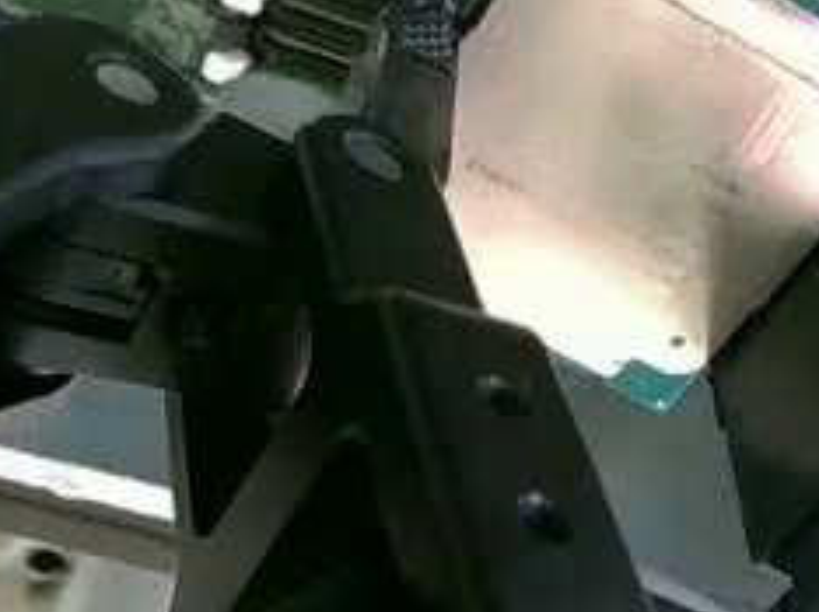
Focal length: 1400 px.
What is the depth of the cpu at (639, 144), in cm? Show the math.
Physical span ≈ 4.3 cm
Edges: (464, 37), (807, 247)
Apparent span = sqrt((807 - 464)^2 + (247 - 37)^2) = 402 px
Depth = focal length * physical span / apparent span = 1400 * 4.3 / 402 = 15.0 cm
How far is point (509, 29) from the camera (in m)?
0.137
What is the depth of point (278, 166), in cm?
11.5
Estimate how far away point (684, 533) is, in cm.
28.2
